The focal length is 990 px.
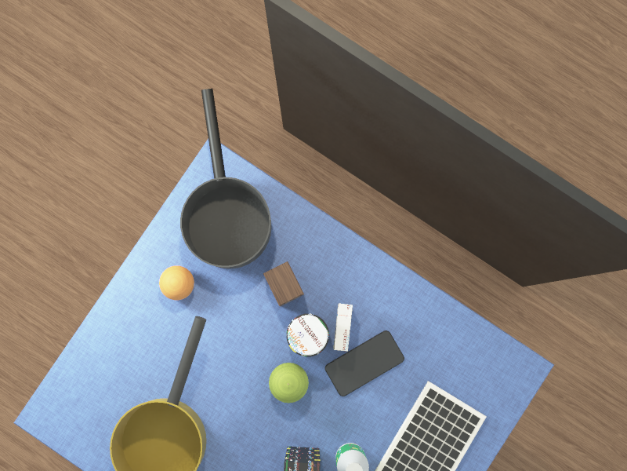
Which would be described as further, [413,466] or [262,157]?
[262,157]

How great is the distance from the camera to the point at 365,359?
1910 mm

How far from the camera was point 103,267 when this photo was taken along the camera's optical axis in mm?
2847

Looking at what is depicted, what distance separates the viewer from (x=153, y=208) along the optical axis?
2.862 metres

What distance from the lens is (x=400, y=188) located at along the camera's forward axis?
2608 mm

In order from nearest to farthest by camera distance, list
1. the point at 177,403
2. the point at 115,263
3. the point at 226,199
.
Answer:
1. the point at 177,403
2. the point at 226,199
3. the point at 115,263

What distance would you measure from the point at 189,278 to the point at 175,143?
107.2cm

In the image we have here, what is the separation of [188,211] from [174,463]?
485mm

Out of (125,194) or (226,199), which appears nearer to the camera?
(226,199)

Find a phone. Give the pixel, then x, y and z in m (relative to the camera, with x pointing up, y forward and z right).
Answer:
(364, 363), at (-0.247, 1.909, 0.099)

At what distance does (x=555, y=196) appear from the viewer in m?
1.738

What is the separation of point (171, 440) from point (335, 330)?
0.380 metres

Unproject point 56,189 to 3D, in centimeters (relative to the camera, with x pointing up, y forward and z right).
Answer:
(13.3, 286.7, -74.6)

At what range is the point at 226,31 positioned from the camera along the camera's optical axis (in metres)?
2.908

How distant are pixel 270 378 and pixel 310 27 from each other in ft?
2.148

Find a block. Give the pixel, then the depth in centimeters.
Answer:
[283,283], 185.9 centimeters

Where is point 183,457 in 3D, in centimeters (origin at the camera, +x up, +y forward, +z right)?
(-42.6, 189.7, -25.0)

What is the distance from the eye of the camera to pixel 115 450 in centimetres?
183.9

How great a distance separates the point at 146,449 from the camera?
74.74 inches
